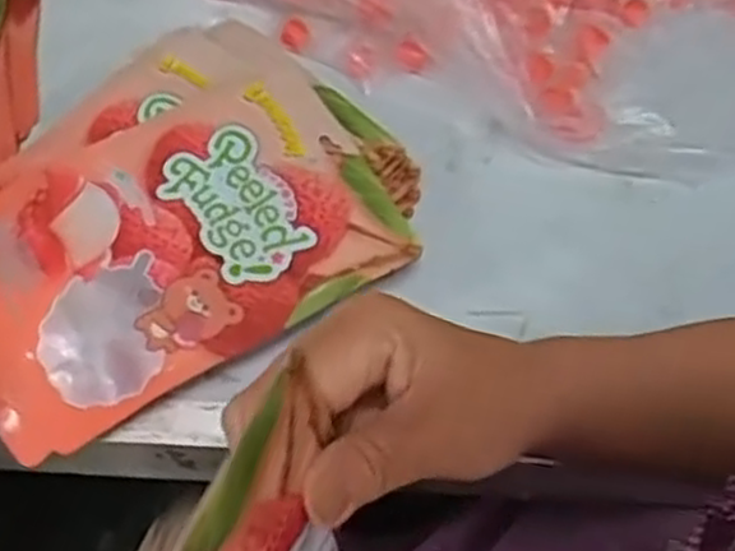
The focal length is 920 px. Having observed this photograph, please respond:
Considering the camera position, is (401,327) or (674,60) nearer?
(401,327)

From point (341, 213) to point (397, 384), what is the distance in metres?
0.225

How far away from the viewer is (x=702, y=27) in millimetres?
658

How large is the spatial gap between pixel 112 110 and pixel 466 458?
35.1cm

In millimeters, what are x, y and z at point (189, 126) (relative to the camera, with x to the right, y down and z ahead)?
(-104, -87, 534)

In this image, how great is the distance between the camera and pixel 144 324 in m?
0.472

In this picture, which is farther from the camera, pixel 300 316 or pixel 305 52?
pixel 305 52

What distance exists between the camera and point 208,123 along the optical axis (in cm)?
53.4

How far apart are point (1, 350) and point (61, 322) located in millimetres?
38

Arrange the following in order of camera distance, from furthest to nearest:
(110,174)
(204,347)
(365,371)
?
(110,174)
(204,347)
(365,371)

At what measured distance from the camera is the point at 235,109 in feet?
1.755

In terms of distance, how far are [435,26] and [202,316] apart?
9.50 inches

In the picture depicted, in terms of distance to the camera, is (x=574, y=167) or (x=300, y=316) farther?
(x=574, y=167)

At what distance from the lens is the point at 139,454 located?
1.604ft

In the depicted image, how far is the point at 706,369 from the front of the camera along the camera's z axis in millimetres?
390

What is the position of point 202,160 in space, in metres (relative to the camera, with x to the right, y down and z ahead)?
(-0.095, -0.066, 0.526)

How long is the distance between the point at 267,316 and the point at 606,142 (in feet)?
0.823

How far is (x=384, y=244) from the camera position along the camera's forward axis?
500 mm

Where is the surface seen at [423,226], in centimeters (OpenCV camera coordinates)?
(3.4, -3.0, 56.5)

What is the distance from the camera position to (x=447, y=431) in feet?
0.956

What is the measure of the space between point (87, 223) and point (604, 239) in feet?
0.989

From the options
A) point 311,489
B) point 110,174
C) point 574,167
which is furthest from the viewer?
point 574,167

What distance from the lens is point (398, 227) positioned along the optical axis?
1.680ft
